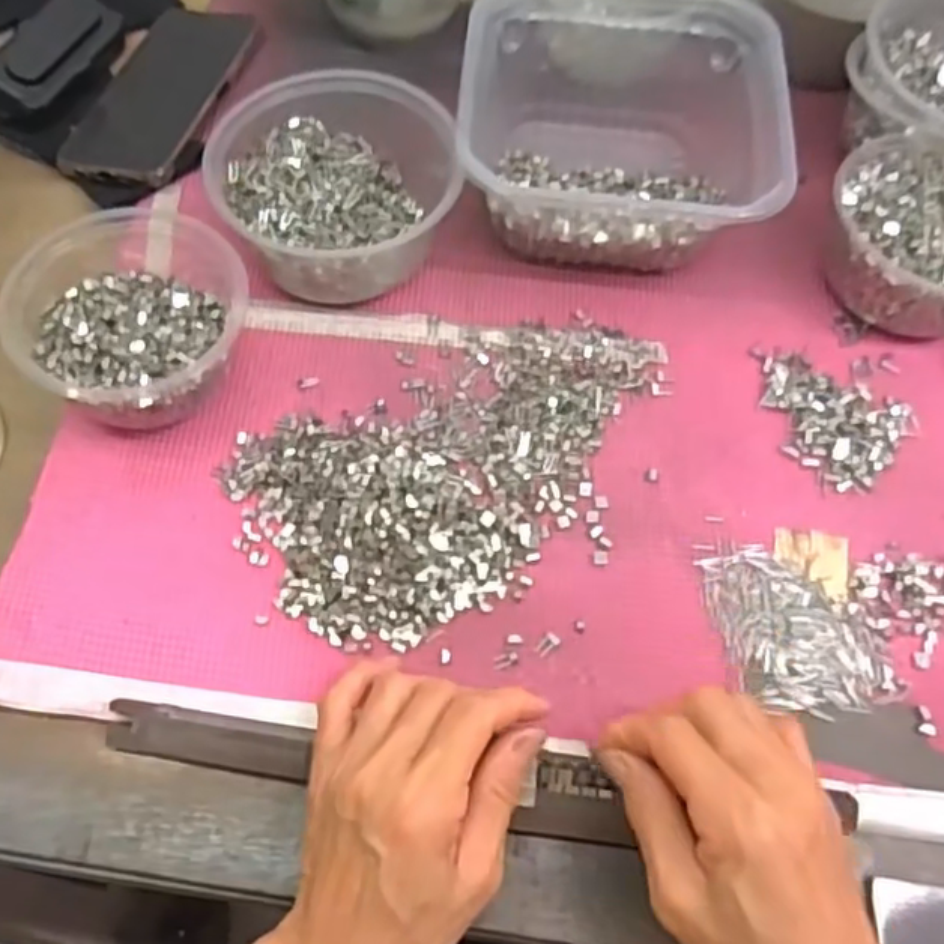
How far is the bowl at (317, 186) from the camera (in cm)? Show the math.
Endpoints: (202, 180), (464, 180)
True span ~ 14.7 cm
Span in the image = 464 - 202 = 262 px
Focal length ~ 880 px
Distance from the camera = focal length * true span / span in the image = 880 * 14.7 / 262 = 49.4 cm
